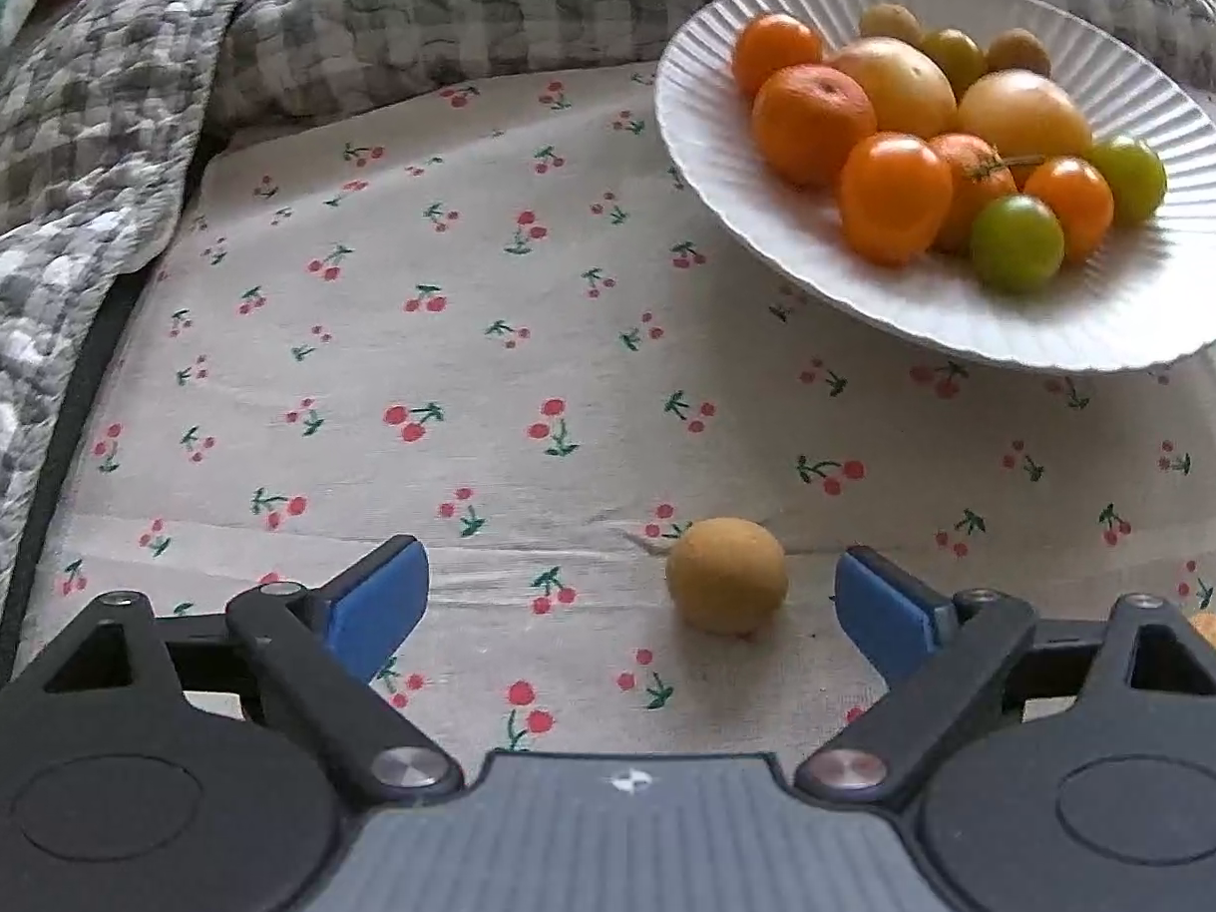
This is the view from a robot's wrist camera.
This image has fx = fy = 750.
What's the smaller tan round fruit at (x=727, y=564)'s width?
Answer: 2.6 centimeters.
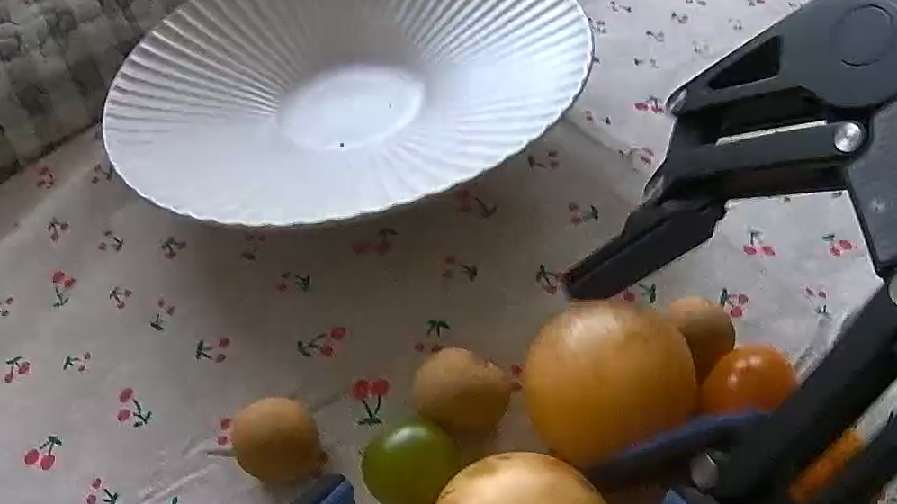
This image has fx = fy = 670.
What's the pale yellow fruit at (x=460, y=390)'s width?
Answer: 2.9 centimeters.
